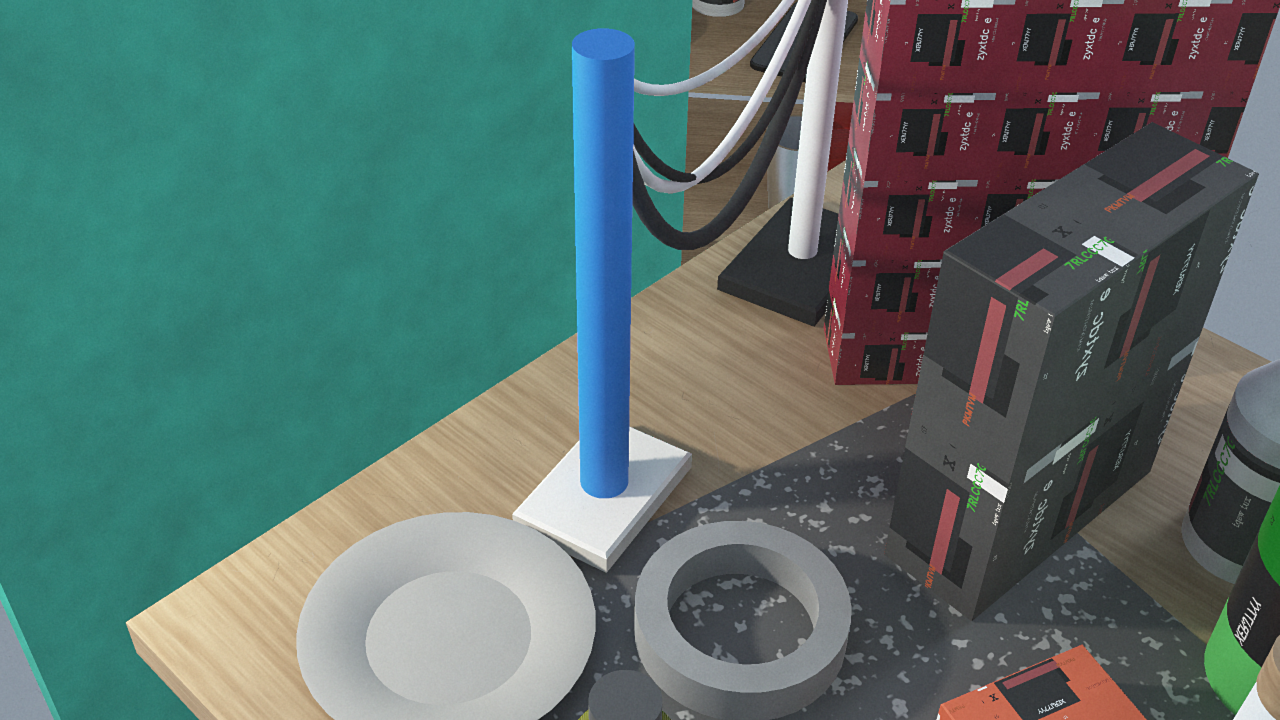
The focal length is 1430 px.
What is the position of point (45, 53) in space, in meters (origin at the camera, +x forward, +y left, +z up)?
(0.744, 0.309, 0.159)

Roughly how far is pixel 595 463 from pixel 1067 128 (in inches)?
12.03

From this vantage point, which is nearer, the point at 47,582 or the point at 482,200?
the point at 47,582

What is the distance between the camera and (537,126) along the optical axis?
1059 millimetres

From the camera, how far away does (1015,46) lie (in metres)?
0.719

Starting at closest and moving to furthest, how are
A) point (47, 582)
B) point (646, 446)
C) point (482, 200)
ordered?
1. point (646, 446)
2. point (47, 582)
3. point (482, 200)

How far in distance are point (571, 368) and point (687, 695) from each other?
0.254 meters

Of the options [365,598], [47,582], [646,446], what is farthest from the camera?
[47,582]

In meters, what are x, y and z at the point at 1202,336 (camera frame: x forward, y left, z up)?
(0.911, -0.359, 0.015)

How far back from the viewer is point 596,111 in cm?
61.5

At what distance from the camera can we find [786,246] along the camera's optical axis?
0.950 m

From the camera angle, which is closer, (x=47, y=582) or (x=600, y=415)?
(x=600, y=415)

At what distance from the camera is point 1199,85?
0.738m

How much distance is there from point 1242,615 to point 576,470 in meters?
0.346

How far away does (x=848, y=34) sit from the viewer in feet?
5.281

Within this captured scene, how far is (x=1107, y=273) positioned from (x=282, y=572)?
17.38 inches

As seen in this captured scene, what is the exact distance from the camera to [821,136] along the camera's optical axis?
877mm

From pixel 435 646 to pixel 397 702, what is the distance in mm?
38

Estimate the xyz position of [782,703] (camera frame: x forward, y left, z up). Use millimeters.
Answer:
(686, -68, -165)

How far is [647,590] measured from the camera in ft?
2.363

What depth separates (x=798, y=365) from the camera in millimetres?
885

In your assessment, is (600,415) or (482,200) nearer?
(600,415)

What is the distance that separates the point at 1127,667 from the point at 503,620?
0.316 m
